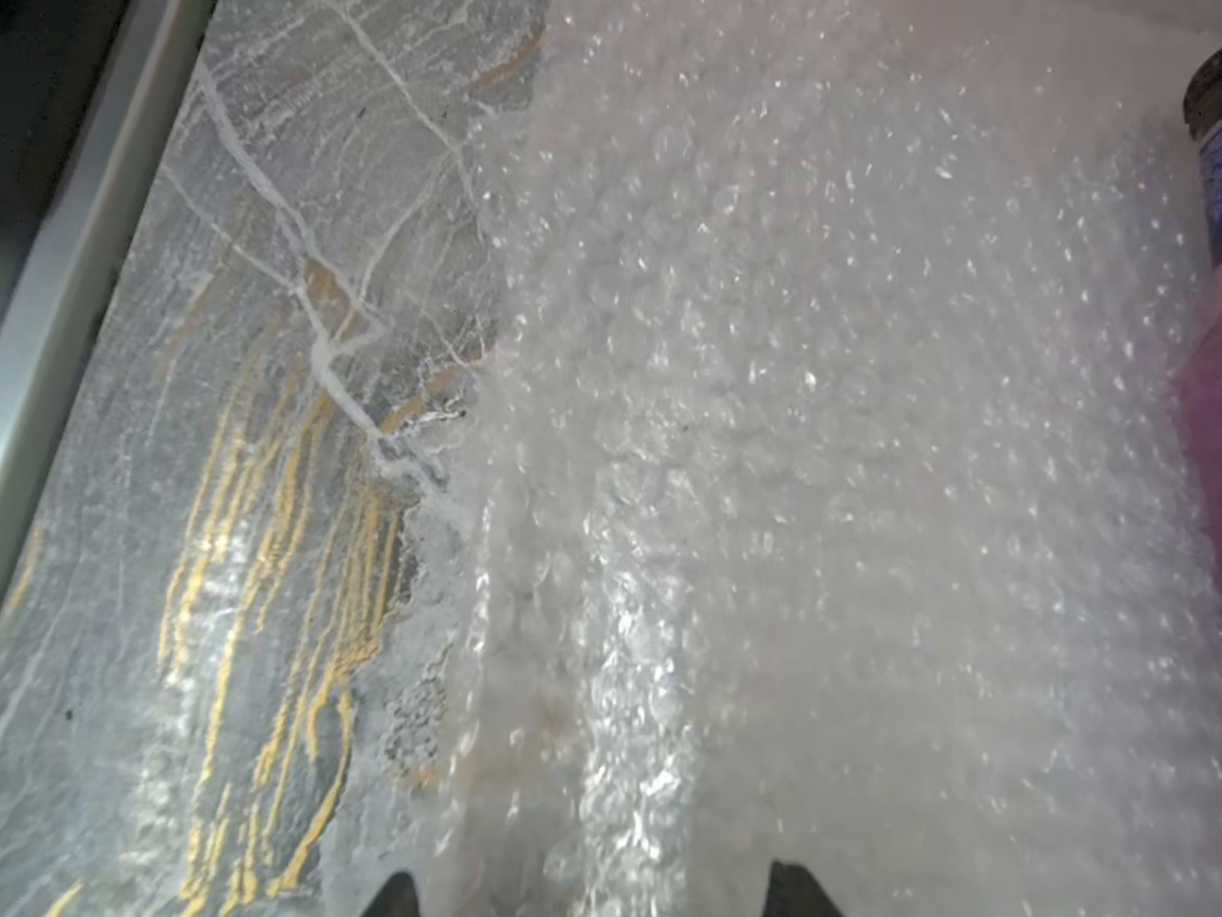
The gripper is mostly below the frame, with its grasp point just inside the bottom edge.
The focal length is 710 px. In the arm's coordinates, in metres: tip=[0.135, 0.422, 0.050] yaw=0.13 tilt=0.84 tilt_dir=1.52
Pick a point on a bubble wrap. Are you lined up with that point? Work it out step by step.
Bubble wrap: pixel (847, 636)
Going straight down, the gripper lands at: (571, 882)
Offset right in the picture: about 0.057 m
Offset up in the picture: about 0.043 m
Picture right, in the arm's axes = (cos(yaw), sin(yaw)) = (cos(0.13), sin(0.13)) = (0.992, 0.130)
Picture up, in the arm's axes = (-sin(yaw), cos(yaw)) = (-0.130, 0.992)
Move = offset right * picture right + offset up * picture up = 0.057 * (0.992, 0.130) + 0.043 * (-0.130, 0.992) = (0.051, 0.050) m
New position = tip + move = (0.135, 0.422) + (0.051, 0.050) = (0.186, 0.472) m
Length of the move = sqrt(0.051^2 + 0.050^2) = 0.071 m
Lined up (within 0.02 m)? 0.071 >= 0.02, so no
